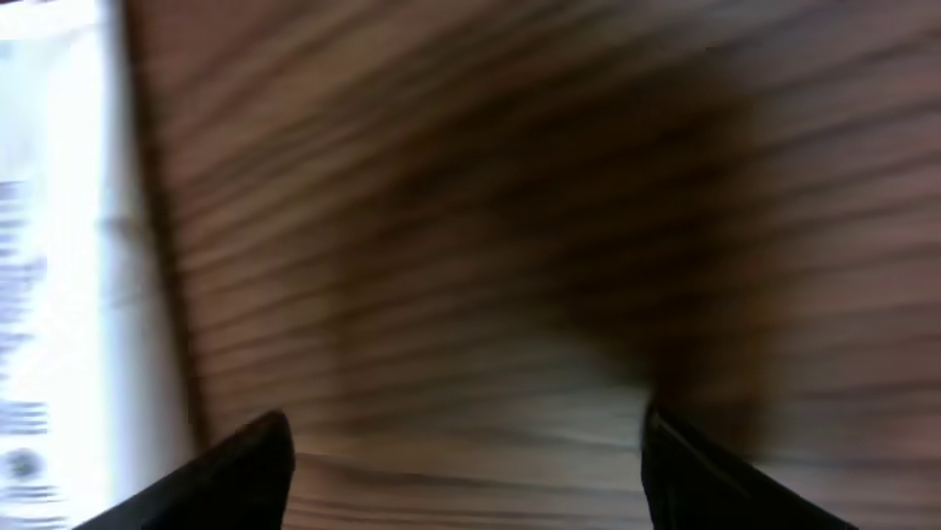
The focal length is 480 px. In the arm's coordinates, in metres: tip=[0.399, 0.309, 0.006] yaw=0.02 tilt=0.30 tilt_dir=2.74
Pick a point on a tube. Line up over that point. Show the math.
Tube: pixel (59, 265)
Spot straight below the gripper: (483, 397)
Gap right in the image: about -0.109 m
Gap up in the image: about 0.024 m
Image right, in the arm's axes = (cos(yaw), sin(yaw)) = (cos(0.02), sin(0.02)) = (1.000, 0.020)
Image up, in the arm's axes = (-sin(yaw), cos(yaw)) = (-0.020, 1.000)
Move = gap right * image right + gap up * image up = -0.109 * (1.000, 0.020) + 0.024 * (-0.020, 1.000) = (-0.109, 0.022) m
Target = tip + move = (0.399, 0.309) + (-0.109, 0.022) = (0.290, 0.331) m
Distance to move = sqrt((-0.109)^2 + 0.022^2) = 0.111 m
Already lined up (within 0.02 m)? 0.111 >= 0.02, so no
